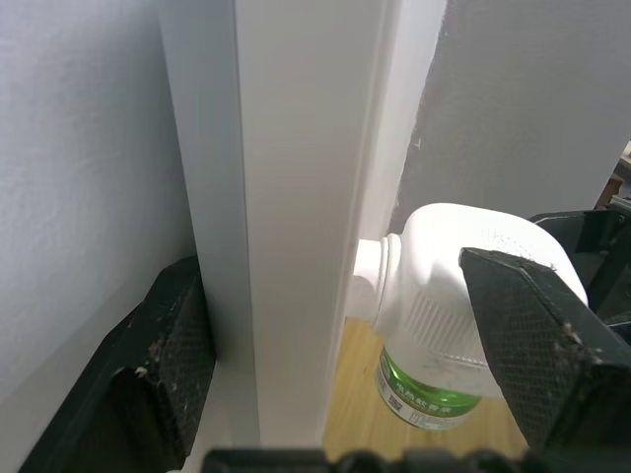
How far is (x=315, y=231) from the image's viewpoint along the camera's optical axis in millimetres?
69

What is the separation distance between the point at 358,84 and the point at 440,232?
71mm

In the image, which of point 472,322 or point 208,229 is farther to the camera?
point 472,322

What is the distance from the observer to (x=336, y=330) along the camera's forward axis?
0.284ft

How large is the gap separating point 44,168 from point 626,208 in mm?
222

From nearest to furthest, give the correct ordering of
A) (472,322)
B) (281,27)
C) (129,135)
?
1. (281,27)
2. (129,135)
3. (472,322)

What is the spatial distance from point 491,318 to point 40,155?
95 mm

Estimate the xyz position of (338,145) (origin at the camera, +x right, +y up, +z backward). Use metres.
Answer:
(0.004, 0.014, -0.062)

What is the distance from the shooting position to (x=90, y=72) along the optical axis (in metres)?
0.067

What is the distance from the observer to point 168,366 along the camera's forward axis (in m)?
0.063

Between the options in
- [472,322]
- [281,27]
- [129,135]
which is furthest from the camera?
[472,322]

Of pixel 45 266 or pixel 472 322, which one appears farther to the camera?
pixel 472 322

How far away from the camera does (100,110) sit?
7.1 cm

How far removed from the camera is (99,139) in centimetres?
7.2

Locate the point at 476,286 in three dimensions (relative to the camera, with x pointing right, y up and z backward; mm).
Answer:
(40, -13, -96)

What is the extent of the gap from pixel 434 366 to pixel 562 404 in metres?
0.054

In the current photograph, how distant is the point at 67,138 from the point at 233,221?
3.2cm

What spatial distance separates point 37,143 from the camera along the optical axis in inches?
2.45

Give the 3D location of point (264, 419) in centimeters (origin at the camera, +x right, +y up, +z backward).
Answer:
(-1.4, -4.9, -10.3)

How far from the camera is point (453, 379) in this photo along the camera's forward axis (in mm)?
117

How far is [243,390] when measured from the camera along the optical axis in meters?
0.096
